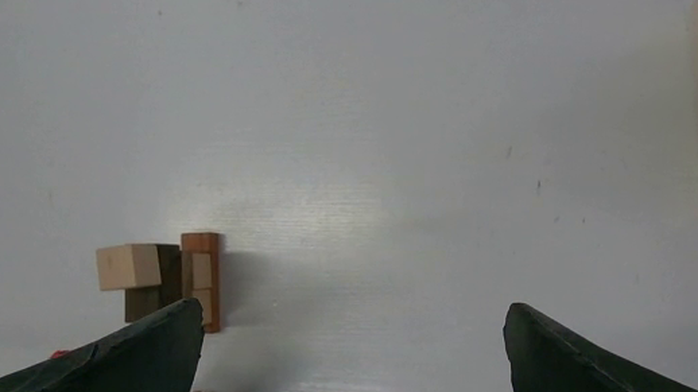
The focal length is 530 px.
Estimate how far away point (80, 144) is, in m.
0.512
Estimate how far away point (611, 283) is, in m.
0.409
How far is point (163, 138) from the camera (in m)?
0.493
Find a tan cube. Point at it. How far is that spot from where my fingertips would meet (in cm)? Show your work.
Where the fingertips would meet: pixel (351, 313), depth: about 14.9 cm
Tan cube: pixel (131, 264), depth: about 36.3 cm
Forward = object depth - fingertip depth = 36.3 - 14.9 = 21.4 cm
Right of the fingertips: about -15.9 cm
Down from the fingertips: about -0.7 cm
Straight-line distance = sqrt(forward^2 + right^2 + down^2) = sqrt(21.4^2 + (-15.9)^2 + (-0.7)^2) = 26.7 cm
